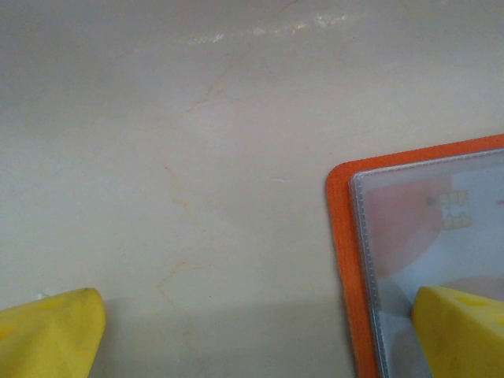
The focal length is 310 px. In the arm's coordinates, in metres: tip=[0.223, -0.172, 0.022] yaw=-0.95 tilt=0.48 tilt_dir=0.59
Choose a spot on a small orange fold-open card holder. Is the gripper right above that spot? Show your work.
Small orange fold-open card holder: at (339, 188)
Spot straight below the gripper: (257, 296)
Gap right in the image ≈ 0.027 m
Gap up in the image ≈ 0.035 m
Image right, in the arm's axes = (cos(yaw), sin(yaw)) = (cos(-0.95), sin(-0.95)) = (0.582, -0.813)
Image up, in the arm's axes = (-sin(yaw), cos(yaw)) = (0.813, 0.582)
Move = gap right × image right + gap up × image up = 0.027 × (0.582, -0.813) + 0.035 × (0.813, 0.582) = (0.044, -0.002) m
New position = tip + move = (0.223, -0.172) + (0.044, -0.002) = (0.267, -0.174) m
Length of the move = √(0.044² + (-0.002)²) = 0.044 m
Lined up (within 0.02 m)? 0.044 ≥ 0.02, so no
